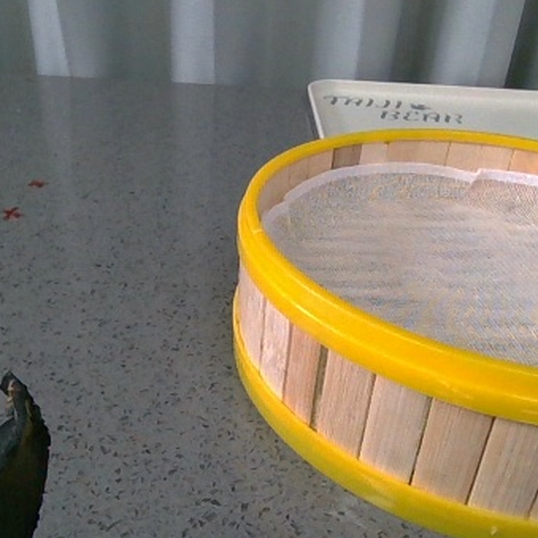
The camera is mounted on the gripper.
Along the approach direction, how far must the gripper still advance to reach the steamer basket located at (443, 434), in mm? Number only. 65
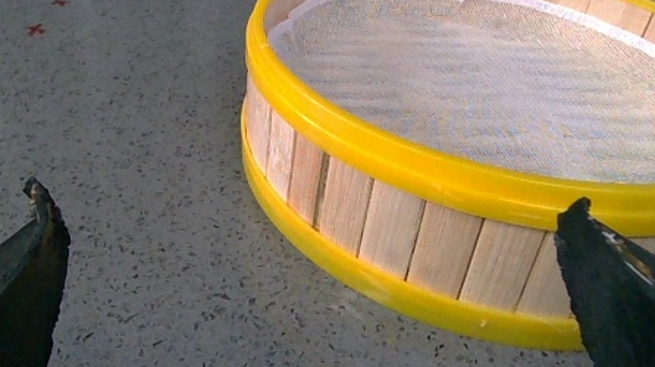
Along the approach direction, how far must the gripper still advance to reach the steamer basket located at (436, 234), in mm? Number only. 65
